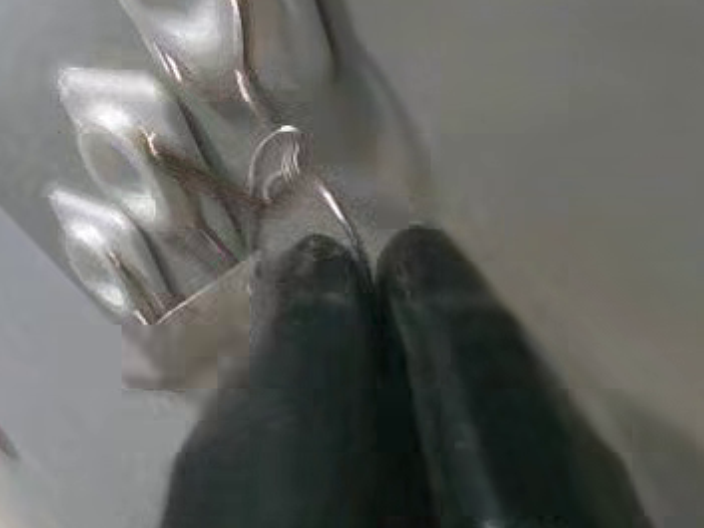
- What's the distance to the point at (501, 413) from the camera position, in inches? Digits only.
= 2.6
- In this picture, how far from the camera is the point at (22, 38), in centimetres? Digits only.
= 19.0
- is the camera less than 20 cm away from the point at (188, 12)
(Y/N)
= Y
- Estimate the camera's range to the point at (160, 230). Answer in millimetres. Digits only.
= 193
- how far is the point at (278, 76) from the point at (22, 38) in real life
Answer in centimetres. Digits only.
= 10.0
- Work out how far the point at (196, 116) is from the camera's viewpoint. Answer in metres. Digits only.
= 0.155
